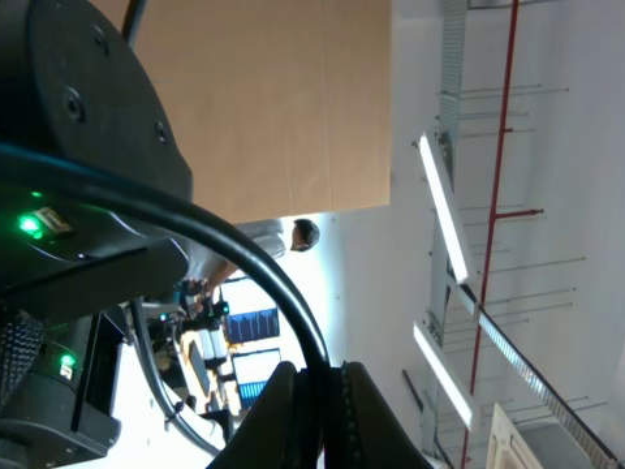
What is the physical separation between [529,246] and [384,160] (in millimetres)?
3130

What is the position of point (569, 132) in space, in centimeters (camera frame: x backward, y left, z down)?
(-301.8, -187.3, -74.5)

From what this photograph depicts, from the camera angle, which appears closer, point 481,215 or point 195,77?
point 195,77

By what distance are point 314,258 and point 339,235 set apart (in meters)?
0.312

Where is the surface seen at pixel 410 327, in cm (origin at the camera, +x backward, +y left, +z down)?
(-416.8, -97.4, 92.2)

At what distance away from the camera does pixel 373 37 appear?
27.88 inches

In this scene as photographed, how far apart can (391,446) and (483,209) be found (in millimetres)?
3516

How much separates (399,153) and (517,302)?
65.79 inches

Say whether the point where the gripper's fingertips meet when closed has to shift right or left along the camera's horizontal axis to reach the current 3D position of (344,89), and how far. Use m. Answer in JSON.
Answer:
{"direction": "right", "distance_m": 0.055}

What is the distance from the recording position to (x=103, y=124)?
94mm

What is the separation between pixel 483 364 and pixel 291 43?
378.8 cm

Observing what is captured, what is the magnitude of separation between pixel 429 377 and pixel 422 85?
2926 mm

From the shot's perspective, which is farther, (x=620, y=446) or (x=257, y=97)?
(x=620, y=446)

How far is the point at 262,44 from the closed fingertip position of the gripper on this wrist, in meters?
0.695

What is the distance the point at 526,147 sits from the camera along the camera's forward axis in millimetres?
3126

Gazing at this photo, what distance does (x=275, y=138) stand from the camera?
0.767 metres

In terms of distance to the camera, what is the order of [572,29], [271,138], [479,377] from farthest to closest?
[479,377] → [572,29] → [271,138]

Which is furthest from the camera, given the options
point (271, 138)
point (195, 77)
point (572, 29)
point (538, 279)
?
point (538, 279)

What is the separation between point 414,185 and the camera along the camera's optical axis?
3580mm

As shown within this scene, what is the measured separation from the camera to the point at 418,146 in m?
3.436

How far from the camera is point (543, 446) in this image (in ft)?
8.982

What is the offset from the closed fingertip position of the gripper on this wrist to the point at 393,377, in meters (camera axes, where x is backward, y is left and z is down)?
(-4.311, -0.852, 1.461)

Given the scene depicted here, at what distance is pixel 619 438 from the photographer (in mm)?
2919

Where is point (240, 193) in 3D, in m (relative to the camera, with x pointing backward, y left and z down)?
(-0.804, 0.136, -0.077)

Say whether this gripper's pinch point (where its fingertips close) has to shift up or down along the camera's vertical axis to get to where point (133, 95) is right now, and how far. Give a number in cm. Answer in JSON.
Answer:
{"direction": "up", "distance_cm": 7.2}

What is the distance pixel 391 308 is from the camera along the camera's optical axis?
160.03 inches
